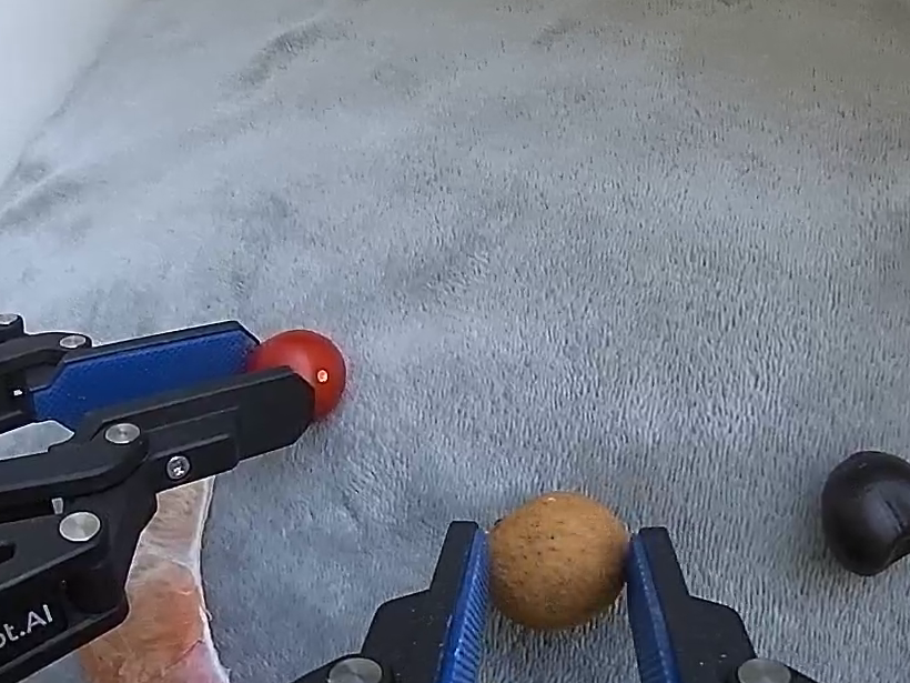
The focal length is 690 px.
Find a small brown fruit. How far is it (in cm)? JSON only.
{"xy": [559, 545], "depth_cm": 11.9}
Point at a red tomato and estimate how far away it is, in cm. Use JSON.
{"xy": [301, 350], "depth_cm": 15.8}
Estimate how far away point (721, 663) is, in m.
0.082
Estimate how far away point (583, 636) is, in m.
0.134
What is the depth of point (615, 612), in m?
0.134
